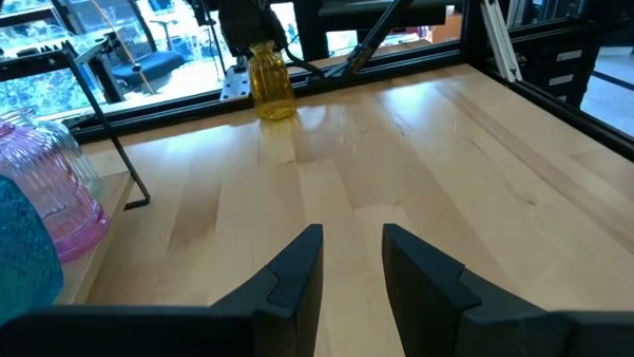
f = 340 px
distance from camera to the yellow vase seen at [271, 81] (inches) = 19.5
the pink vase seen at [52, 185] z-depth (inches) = 10.1
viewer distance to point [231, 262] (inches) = 12.1
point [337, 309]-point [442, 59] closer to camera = point [337, 309]
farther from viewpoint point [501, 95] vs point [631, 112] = point [631, 112]
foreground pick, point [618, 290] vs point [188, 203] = point [618, 290]
